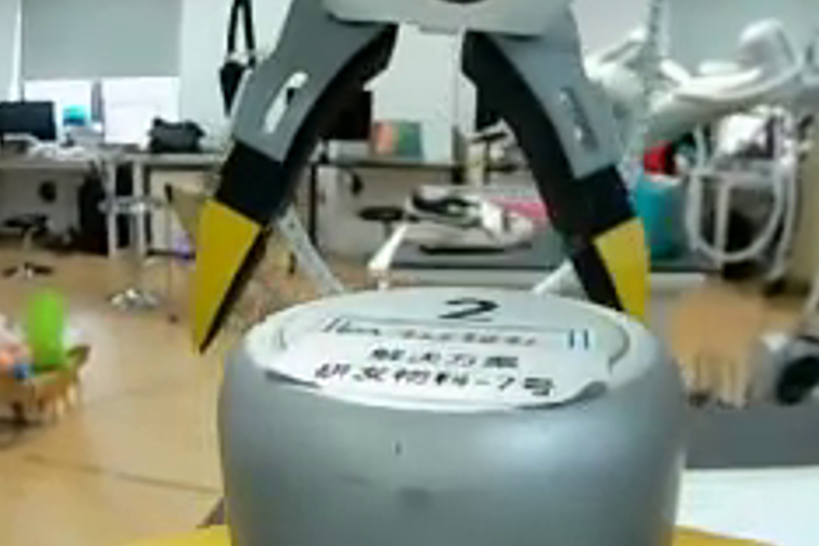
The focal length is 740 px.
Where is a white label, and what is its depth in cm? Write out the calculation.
Pixel: (474, 362)
Opposite edges: (297, 338), (608, 364)
Size in the image = sqrt((608 - 297)^2 + (364 - 338)^2) = 312 px
Physical size ≈ 3.3 cm
Depth = focal length * physical size / size in the image = 740 * 3.3 / 312 = 7.8 cm
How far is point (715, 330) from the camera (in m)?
3.501
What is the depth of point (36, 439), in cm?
208.2
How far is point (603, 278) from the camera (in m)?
0.260
